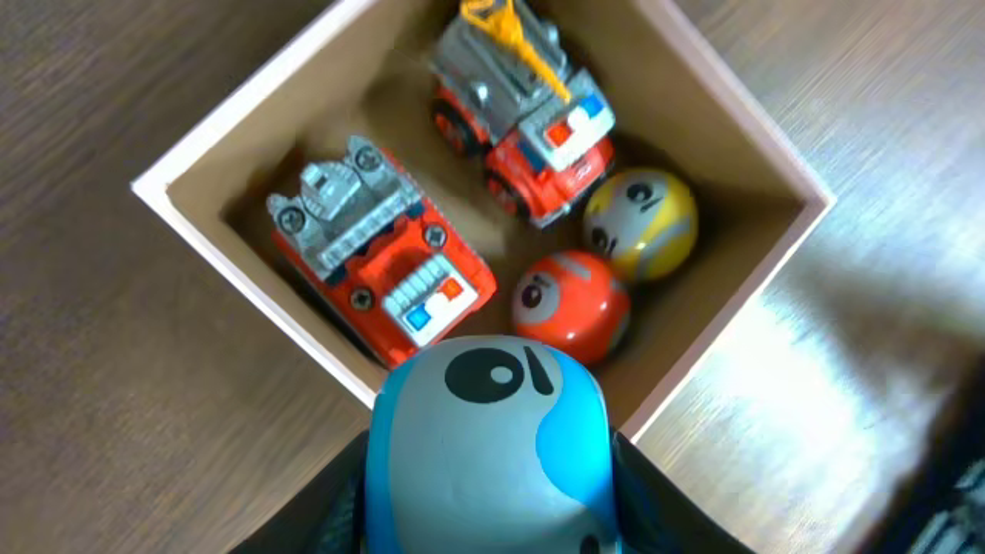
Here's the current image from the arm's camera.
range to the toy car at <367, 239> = 207 mm
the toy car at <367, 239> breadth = 87 mm
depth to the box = 224 mm
